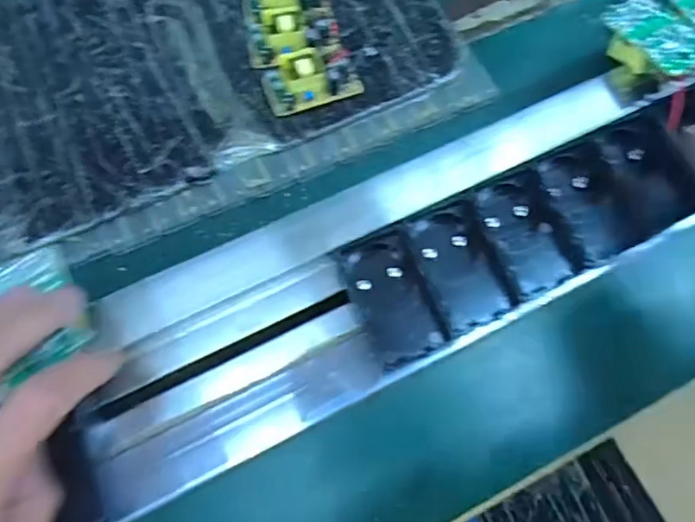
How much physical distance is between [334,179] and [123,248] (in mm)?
150

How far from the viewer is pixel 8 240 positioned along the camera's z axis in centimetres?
35.0

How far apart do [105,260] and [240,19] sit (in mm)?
204

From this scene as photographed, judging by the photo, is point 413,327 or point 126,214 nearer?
point 413,327

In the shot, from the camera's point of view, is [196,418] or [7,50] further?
[7,50]

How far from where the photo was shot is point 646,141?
1.093 feet

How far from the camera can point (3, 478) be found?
0.691 ft

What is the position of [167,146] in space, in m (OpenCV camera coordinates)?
(-0.125, -0.080, 0.376)

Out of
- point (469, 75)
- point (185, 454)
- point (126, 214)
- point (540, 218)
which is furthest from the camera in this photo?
point (469, 75)

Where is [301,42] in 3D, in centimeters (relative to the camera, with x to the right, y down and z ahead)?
(-3.3, -15.8, 38.9)

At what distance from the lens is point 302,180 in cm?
38.2

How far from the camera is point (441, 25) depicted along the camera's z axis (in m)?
0.412

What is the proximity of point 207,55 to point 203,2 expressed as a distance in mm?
49

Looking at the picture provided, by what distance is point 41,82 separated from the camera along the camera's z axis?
0.391 metres

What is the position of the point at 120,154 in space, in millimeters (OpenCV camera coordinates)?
(-157, -74, 374)

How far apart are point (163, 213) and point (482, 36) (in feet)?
0.922

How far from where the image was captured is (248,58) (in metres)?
0.401

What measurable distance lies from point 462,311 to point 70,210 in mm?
262

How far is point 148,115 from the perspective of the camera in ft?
1.261

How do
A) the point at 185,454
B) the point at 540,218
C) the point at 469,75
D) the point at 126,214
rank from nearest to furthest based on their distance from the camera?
the point at 185,454, the point at 540,218, the point at 126,214, the point at 469,75

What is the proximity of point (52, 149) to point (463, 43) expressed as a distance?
1.018ft

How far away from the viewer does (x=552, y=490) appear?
0.788 metres
